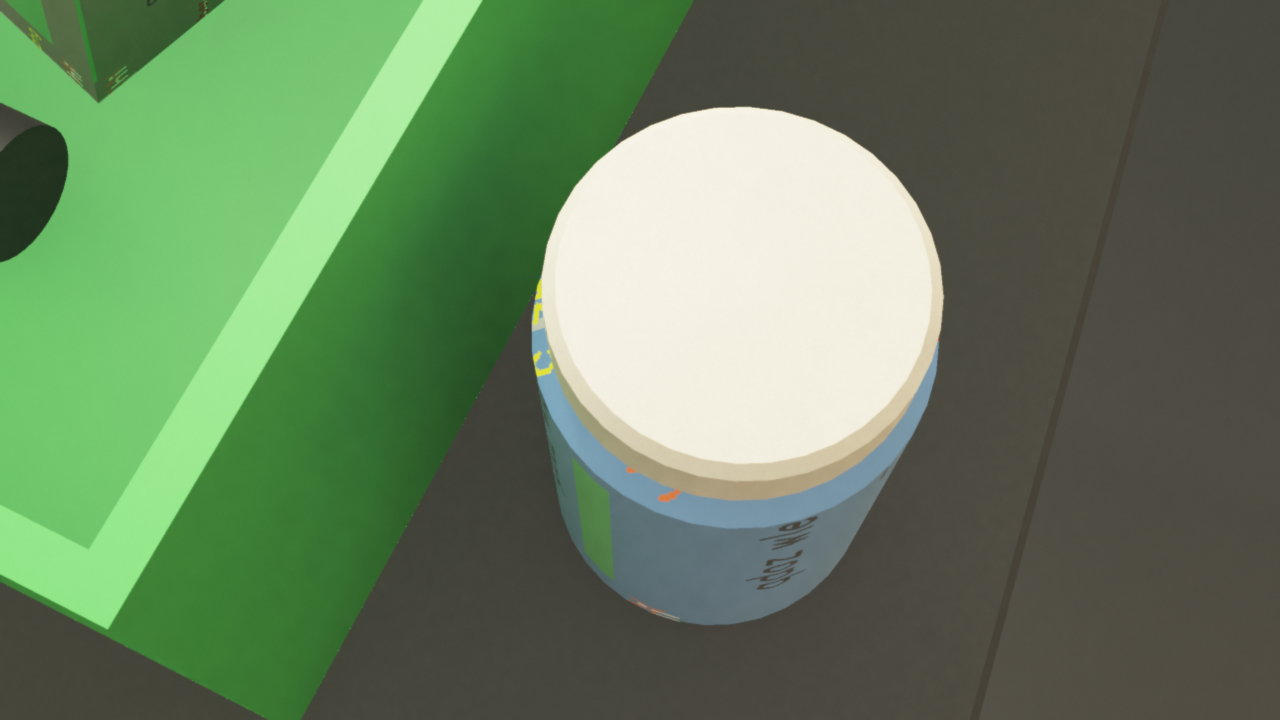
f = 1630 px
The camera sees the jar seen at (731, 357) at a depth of 231mm.
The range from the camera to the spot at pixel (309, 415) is 246mm.
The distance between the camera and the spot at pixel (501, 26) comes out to 252mm.
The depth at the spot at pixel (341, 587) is 307mm.
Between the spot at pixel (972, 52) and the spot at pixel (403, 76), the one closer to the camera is the spot at pixel (403, 76).
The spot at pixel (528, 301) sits 350mm from the camera.
